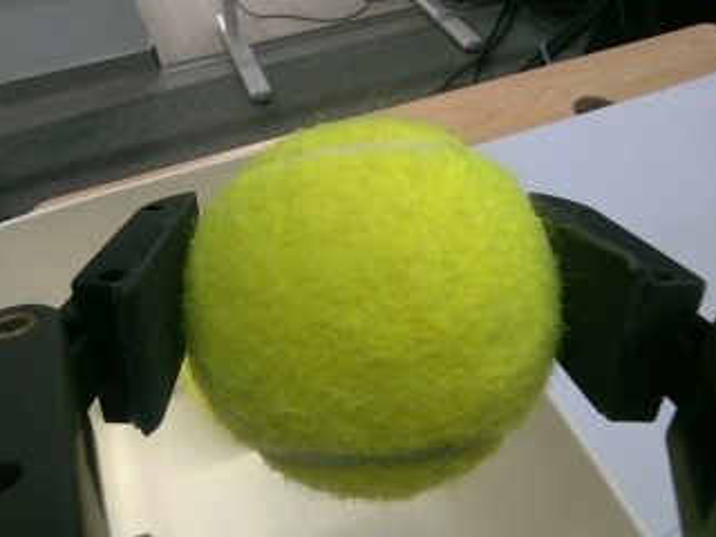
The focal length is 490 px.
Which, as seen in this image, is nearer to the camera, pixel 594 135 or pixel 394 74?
pixel 594 135

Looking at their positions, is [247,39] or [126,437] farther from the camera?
[247,39]

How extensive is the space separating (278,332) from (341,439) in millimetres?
20

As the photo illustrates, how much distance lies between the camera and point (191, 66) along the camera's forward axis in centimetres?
166.3

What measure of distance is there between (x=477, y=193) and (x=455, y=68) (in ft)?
5.923

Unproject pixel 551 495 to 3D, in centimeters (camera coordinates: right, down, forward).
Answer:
(6.2, 7.4, 16.0)

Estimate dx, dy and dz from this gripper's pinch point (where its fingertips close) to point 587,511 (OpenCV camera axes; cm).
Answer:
(6.8, 7.5, 3.7)

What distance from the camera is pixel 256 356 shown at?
3.09 inches

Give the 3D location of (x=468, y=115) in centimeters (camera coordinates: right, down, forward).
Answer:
(11.1, -15.6, 50.0)

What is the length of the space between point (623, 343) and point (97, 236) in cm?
19.7

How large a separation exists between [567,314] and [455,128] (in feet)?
1.376

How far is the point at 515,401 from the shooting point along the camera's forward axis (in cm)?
8.4

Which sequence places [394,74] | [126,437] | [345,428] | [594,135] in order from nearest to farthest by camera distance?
[345,428] < [126,437] < [594,135] < [394,74]

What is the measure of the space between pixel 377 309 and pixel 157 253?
0.133 ft

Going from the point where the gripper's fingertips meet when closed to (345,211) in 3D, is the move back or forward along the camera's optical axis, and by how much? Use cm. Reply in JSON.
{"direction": "back", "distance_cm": 3.1}

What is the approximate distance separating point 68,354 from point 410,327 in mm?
51

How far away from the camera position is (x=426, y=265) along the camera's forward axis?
75mm

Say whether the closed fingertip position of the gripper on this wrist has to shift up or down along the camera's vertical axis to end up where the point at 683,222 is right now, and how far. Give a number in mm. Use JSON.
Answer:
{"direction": "up", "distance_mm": 31}

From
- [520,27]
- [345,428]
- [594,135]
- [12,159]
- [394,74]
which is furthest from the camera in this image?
[520,27]

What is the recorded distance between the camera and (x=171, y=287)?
8.9 centimetres

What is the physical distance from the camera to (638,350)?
8.3 centimetres

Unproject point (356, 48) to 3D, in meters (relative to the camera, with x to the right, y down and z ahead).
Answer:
(-0.007, -0.807, 1.776)

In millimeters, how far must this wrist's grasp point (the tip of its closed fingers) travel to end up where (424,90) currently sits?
1648

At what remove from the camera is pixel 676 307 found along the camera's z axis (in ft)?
0.260

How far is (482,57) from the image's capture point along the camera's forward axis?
1.726 meters

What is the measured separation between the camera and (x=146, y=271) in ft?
0.258

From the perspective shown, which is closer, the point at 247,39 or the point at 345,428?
the point at 345,428
